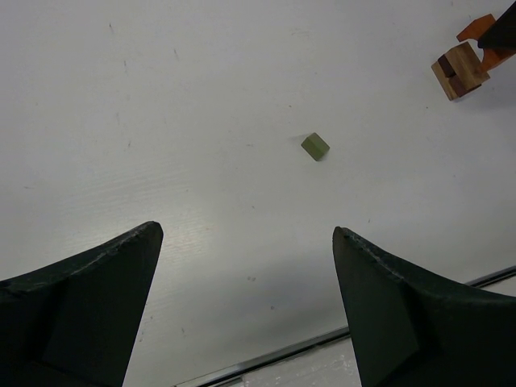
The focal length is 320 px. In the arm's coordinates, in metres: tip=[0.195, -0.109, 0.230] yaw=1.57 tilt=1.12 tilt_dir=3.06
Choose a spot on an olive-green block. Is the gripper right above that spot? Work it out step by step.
Olive-green block: at (315, 146)
Where the gripper would land: (220, 255)
Gap right in the image ≈ 0.113 m
Gap up in the image ≈ 0.136 m
Image right, in the arm's axes = (cos(yaw), sin(yaw)) = (cos(1.57), sin(1.57)) = (0.001, 1.000)
Image up, in the arm's axes = (-sin(yaw), cos(yaw)) = (-1.000, 0.001)
Move = gap right · image right + gap up · image up = 0.113 · (0.001, 1.000) + 0.136 · (-1.000, 0.001) = (-0.136, 0.113) m
Target = tip + move = (0.195, -0.109) + (-0.136, 0.113) = (0.059, 0.004) m
Length of the move = √((-0.136)² + 0.113²) = 0.177 m
Lined up (within 0.02 m)? 0.177 ≥ 0.02, so no
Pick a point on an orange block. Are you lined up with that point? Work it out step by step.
Orange block: at (474, 29)
Where the gripper would land: (220, 255)
Gap right in the image ≈ 0.298 m
Gap up in the image ≈ 0.275 m
Image right, in the arm's axes = (cos(yaw), sin(yaw)) = (cos(1.57), sin(1.57)) = (0.001, 1.000)
Image up, in the arm's axes = (-sin(yaw), cos(yaw)) = (-1.000, 0.001)
Move = gap right · image right + gap up · image up = 0.298 · (0.001, 1.000) + 0.275 · (-1.000, 0.001) = (-0.275, 0.298) m
Target = tip + move = (0.195, -0.109) + (-0.275, 0.298) = (-0.080, 0.189) m
Length of the move = √((-0.275)² + 0.298²) = 0.405 m
Lined up (within 0.02 m)? 0.405 ≥ 0.02, so no
